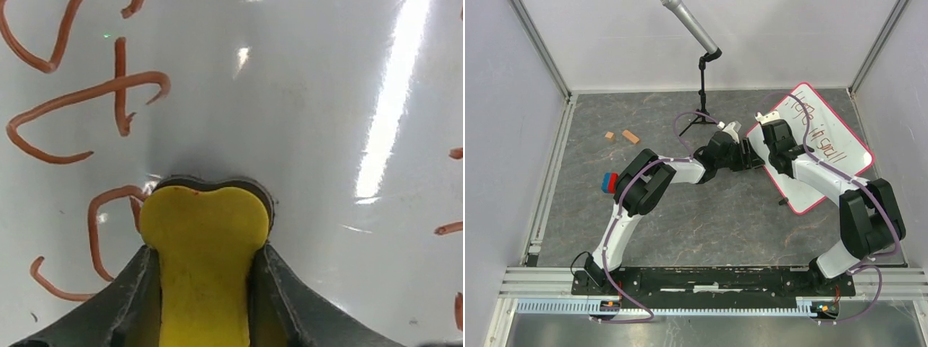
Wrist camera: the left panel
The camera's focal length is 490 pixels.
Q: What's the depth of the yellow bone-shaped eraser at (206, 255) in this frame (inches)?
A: ~5.4 inches.
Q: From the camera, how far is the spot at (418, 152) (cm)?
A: ~14.2 centimeters.
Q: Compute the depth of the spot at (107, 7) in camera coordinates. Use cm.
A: ~13.8 centimeters.
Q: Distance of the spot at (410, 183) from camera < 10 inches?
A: Yep.
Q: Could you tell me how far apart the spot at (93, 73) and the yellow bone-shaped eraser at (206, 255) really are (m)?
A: ~0.063 meters.
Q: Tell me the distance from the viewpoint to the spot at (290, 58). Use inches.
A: ~5.4 inches.
